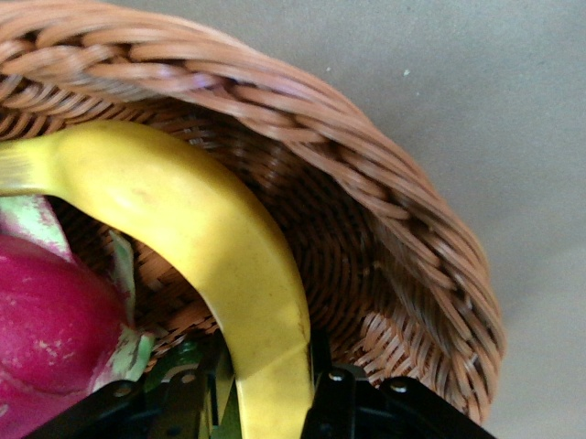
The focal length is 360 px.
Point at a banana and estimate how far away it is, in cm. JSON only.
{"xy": [135, 177], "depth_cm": 10.9}
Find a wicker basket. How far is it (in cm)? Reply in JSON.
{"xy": [394, 269], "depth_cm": 14.8}
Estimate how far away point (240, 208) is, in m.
0.117
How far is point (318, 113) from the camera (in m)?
0.078
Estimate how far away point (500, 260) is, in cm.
16.5
